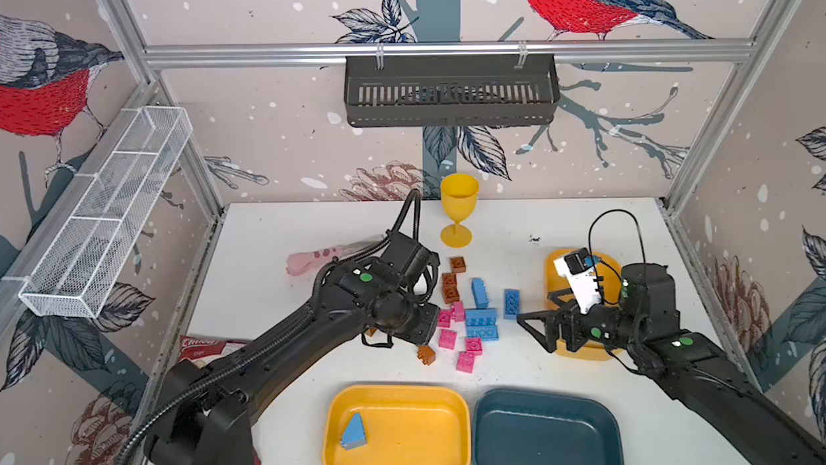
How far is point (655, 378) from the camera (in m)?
0.606
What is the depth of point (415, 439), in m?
0.853
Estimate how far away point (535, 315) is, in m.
0.743
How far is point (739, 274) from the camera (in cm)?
102.6
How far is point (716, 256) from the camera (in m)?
1.115
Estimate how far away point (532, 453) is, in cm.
84.0
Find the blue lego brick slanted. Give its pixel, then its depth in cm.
(354, 436), 84.4 cm
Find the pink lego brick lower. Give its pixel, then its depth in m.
(447, 338), 0.976 m
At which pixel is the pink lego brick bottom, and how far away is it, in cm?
(464, 363), 94.3 cm
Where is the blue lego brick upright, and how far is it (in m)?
(480, 291), 1.056 m
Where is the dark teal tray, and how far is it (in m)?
(535, 444), 0.846 m
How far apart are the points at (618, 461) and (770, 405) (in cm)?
32.7
